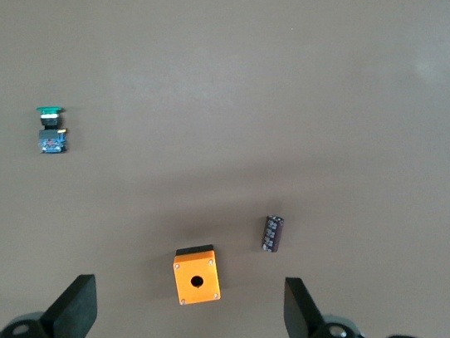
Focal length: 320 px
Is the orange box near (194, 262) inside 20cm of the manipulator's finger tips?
No.
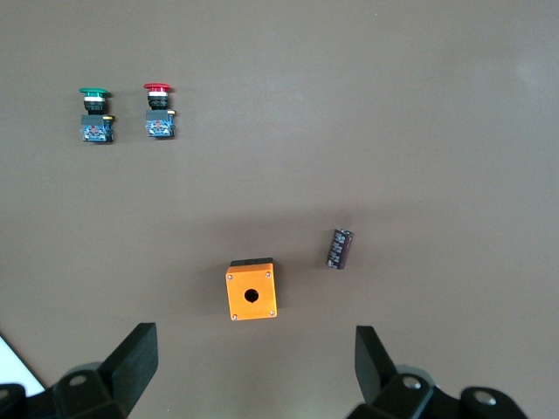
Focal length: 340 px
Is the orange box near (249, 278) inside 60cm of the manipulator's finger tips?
Yes.
